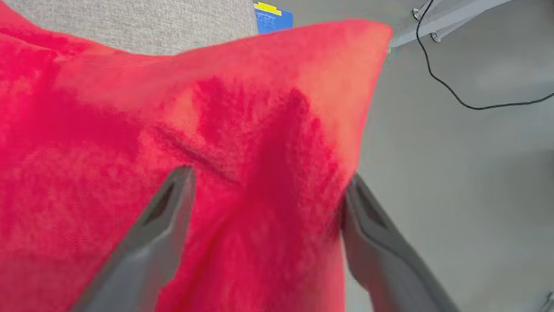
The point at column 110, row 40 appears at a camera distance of 193 millimetres.
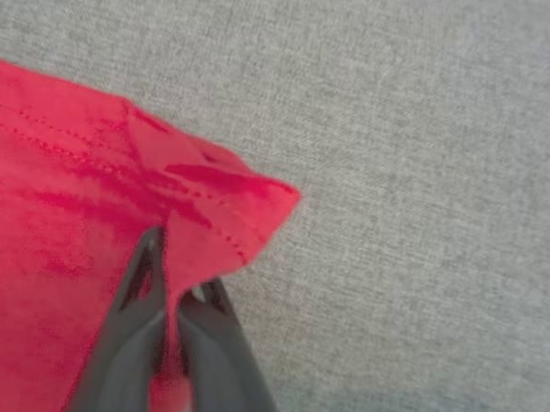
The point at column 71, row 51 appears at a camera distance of 138 millimetres.
